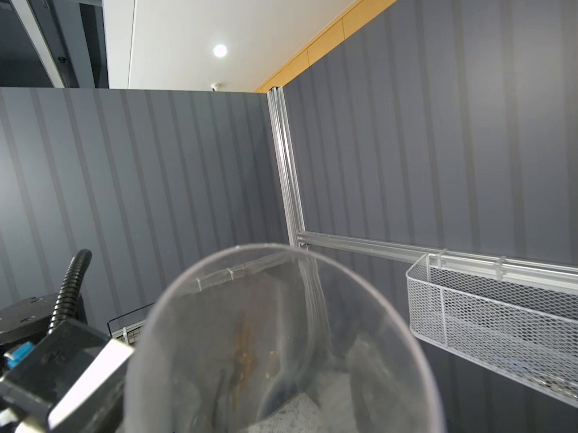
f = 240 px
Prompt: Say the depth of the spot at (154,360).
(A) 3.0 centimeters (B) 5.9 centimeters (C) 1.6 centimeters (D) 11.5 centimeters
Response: B

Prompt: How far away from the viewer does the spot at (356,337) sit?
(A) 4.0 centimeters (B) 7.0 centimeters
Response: B

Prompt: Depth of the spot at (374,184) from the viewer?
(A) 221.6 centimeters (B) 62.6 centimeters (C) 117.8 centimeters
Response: B

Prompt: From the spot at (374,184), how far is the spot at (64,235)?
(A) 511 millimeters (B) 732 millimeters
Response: B

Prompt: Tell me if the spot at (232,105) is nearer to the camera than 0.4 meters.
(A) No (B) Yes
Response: A

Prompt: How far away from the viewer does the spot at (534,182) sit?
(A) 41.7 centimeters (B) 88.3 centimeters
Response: A

